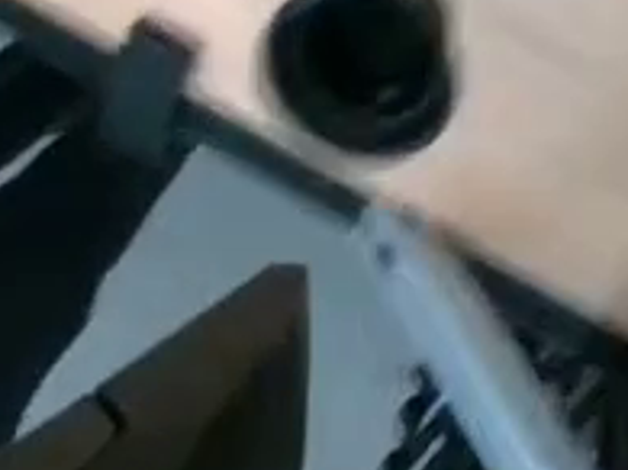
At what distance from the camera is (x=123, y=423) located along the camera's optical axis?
0.238 ft

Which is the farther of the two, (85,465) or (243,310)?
(243,310)

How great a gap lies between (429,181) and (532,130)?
0.150 ft

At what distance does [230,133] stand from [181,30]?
4.5 cm

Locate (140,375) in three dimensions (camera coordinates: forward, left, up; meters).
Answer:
(0.081, 0.013, -0.010)

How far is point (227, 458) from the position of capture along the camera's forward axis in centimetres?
7.5

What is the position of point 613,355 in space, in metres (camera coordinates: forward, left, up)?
(0.403, -0.116, -0.046)

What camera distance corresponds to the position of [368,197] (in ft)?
1.322

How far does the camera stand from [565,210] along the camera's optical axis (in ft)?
1.252

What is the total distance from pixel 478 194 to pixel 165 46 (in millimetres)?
127

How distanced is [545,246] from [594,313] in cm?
3.6

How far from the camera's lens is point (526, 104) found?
1.180 feet

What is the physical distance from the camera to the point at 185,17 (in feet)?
1.245

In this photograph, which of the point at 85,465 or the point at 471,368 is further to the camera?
the point at 471,368

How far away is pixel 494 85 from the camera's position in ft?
1.178

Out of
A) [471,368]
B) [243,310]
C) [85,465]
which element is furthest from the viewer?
[471,368]

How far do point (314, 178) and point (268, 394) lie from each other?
0.321 metres

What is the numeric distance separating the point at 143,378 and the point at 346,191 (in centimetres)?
32.6

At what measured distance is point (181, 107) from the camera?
0.401 m

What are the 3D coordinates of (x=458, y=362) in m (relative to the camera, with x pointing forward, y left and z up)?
(0.349, -0.048, -0.041)

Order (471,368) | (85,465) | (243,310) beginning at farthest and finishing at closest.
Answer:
(471,368)
(243,310)
(85,465)

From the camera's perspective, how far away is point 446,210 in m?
0.397

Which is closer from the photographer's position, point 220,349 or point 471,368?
point 220,349
